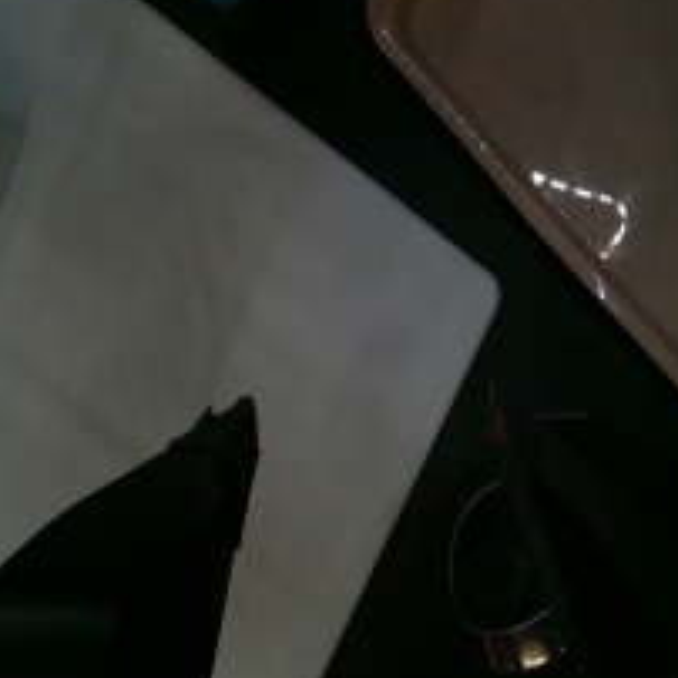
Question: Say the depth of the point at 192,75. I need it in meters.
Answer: 0.237 m

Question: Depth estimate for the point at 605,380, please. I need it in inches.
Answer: 8.9 in

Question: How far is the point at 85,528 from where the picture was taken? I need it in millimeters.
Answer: 83 mm

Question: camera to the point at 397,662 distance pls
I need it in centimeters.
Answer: 23.3 cm

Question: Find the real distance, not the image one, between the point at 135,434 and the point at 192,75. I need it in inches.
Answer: 4.9 in

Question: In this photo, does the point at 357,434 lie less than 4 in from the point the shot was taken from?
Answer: Nope

